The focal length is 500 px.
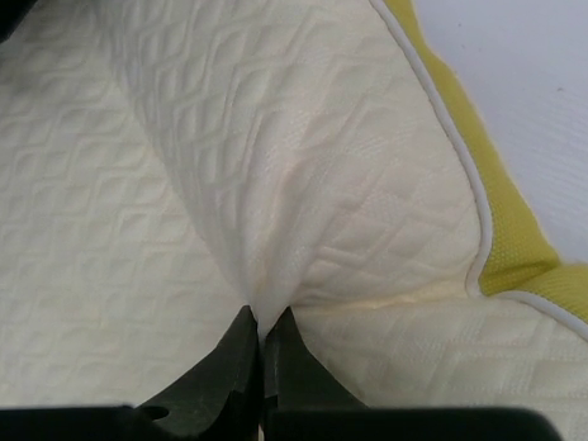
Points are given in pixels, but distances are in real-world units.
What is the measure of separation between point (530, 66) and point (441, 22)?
64mm

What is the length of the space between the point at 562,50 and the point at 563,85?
0.025m

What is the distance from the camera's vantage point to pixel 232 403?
77 millimetres

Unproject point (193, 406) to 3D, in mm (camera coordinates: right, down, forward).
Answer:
(-16, 29, 75)

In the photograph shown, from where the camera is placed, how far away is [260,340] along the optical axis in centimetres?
11.4

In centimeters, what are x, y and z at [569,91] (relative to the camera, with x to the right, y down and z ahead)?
(16.7, -7.7, 30.8)

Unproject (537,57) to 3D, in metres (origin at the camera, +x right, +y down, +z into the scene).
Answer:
(0.152, -0.101, 0.319)

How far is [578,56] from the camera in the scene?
0.314 metres

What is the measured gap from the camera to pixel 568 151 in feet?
0.975

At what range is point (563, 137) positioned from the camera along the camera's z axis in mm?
300

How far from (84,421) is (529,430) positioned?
0.031 meters

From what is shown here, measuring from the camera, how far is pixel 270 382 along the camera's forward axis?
88 millimetres

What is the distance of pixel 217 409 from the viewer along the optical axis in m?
0.073

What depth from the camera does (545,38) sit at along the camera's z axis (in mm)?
322

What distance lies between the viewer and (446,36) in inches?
13.20

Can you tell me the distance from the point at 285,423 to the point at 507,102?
32.2 centimetres
